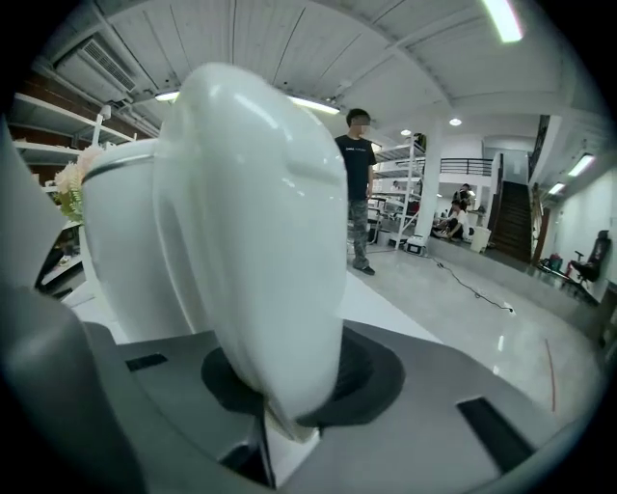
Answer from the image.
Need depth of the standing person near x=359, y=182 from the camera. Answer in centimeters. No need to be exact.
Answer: 138 centimeters
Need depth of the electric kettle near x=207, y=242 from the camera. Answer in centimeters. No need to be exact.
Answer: 10 centimeters
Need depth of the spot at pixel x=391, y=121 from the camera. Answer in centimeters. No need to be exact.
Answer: 256 centimeters
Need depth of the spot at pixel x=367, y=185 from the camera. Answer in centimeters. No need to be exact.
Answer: 142 centimeters
